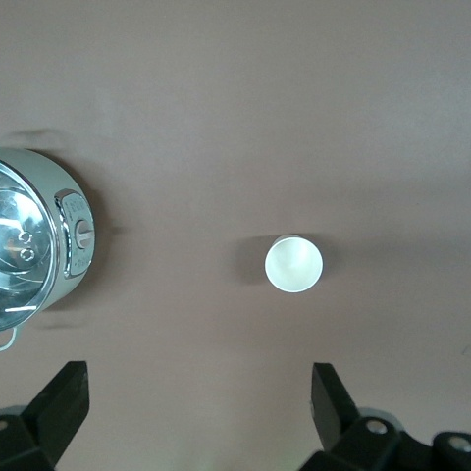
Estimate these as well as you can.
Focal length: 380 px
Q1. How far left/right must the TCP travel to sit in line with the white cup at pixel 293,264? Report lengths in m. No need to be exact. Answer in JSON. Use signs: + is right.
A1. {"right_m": 0.11}

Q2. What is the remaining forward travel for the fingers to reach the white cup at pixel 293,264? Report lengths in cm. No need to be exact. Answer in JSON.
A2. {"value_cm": 36}

